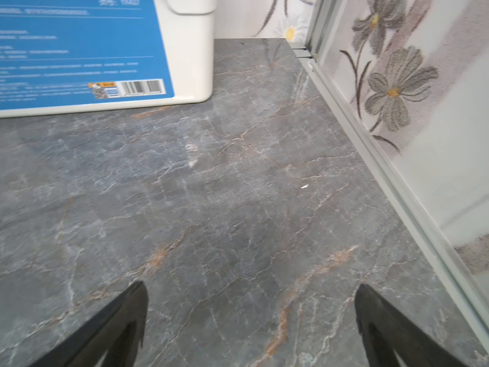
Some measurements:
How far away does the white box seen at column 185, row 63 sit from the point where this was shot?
Roughly 0.221 m from the viewpoint.
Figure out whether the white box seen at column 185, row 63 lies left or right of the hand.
My answer: left.
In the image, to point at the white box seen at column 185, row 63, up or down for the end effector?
Nudge it up.
